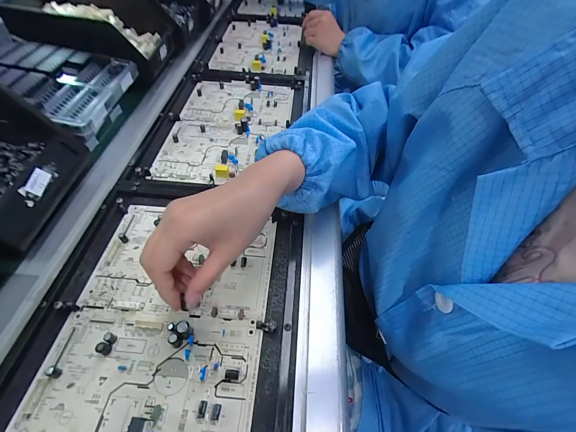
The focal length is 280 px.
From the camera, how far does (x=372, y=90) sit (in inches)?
13.51

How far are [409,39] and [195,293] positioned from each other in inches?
27.23

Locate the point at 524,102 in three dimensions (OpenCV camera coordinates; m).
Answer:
(0.152, -0.073, 0.182)

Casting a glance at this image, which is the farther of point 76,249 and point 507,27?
point 76,249

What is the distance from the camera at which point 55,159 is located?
1.124ft

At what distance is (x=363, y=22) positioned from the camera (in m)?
0.662

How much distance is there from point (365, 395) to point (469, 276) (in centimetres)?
30.0

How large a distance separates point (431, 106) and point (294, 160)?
128 mm

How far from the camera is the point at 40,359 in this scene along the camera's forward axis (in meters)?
0.267

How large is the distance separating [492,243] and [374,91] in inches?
8.90

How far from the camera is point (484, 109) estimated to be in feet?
0.666

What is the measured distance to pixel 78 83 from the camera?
0.405 meters

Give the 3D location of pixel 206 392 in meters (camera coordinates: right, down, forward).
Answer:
(-0.074, 0.159, 0.256)

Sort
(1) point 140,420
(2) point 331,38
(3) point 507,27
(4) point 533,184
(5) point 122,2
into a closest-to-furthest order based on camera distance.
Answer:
(4) point 533,184, (3) point 507,27, (1) point 140,420, (5) point 122,2, (2) point 331,38

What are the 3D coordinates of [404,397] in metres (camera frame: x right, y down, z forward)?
(0.154, 0.240, 0.374)

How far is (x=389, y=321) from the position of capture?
31.2cm

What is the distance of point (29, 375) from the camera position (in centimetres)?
25.8

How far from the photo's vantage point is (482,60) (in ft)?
0.683

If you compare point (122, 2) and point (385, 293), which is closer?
point (385, 293)

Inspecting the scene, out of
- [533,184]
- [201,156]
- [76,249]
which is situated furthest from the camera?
[201,156]

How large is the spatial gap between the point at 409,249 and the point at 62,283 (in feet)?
1.225

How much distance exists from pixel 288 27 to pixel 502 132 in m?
0.745
